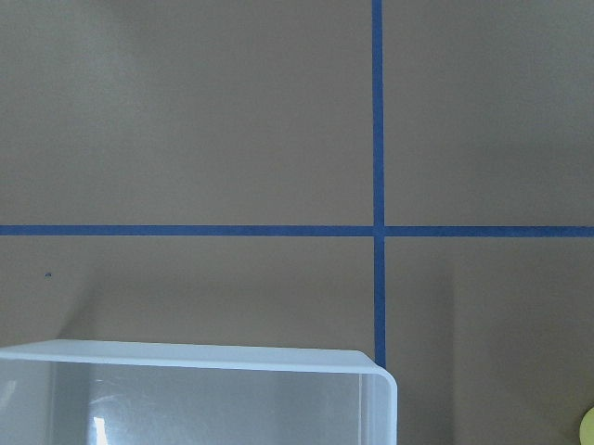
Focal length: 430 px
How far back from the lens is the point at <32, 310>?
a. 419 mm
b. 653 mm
a
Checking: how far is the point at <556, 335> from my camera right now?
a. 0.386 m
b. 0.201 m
a
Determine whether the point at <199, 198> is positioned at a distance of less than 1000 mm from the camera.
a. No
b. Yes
b
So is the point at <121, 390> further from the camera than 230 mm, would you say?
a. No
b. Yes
b
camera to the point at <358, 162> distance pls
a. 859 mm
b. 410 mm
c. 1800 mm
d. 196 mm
b
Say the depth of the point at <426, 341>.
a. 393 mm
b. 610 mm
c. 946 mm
a
